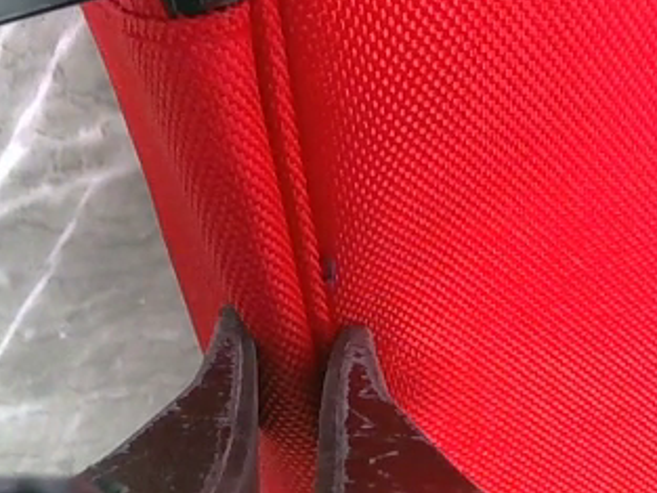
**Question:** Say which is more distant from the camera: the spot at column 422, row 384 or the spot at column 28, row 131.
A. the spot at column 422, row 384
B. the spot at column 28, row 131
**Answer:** B

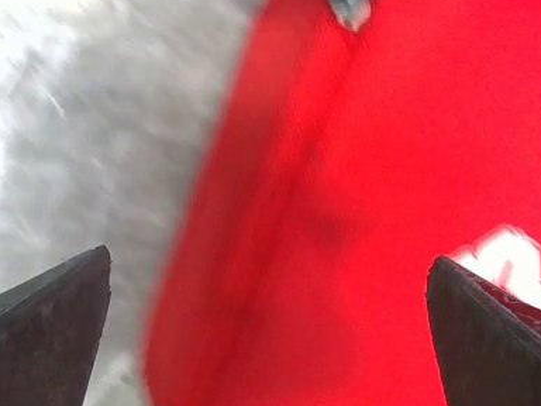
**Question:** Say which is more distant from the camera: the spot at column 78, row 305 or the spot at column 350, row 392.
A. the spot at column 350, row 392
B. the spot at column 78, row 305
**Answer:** A

